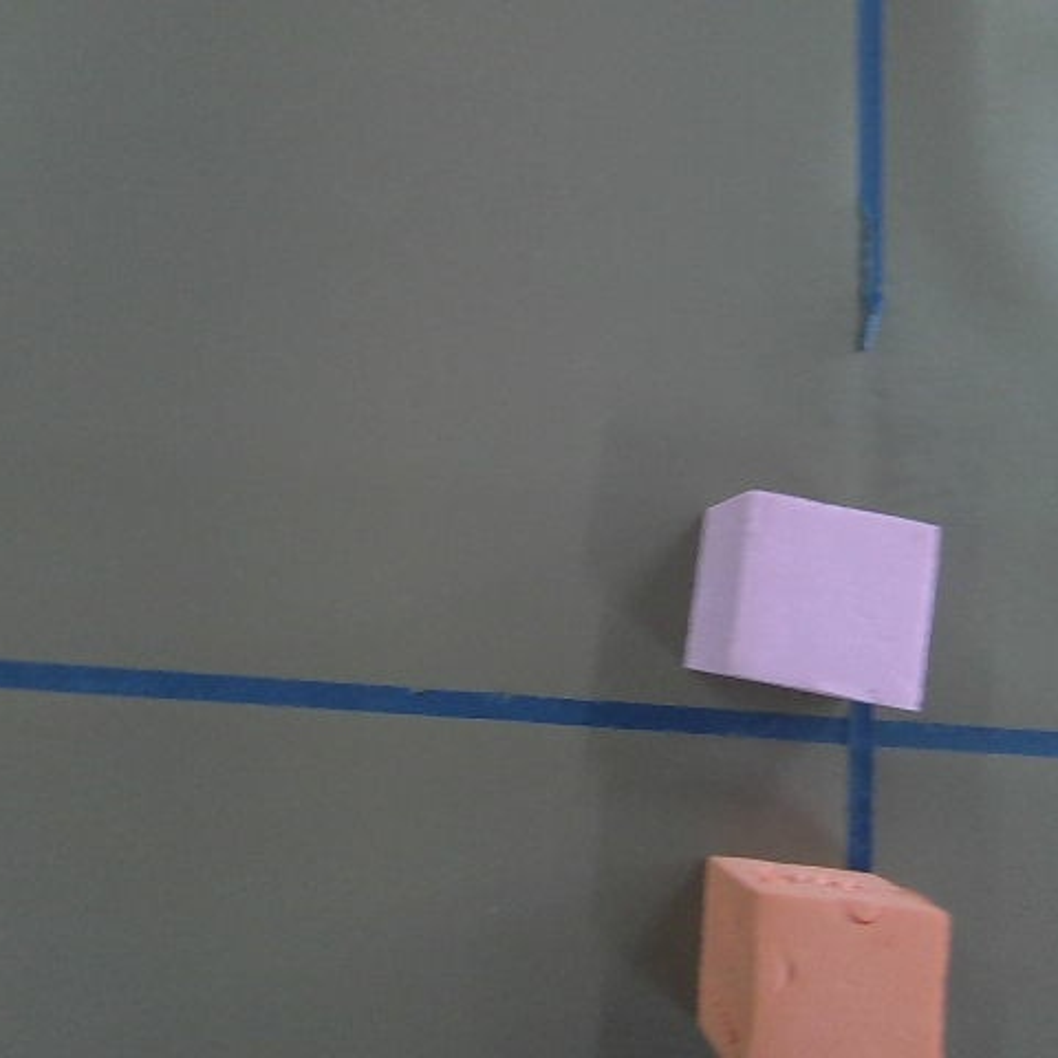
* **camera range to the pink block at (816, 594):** 32.2 cm
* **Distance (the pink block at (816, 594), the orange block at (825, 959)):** 11.1 cm
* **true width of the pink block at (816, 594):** 7.9 cm
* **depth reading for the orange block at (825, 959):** 30.9 cm
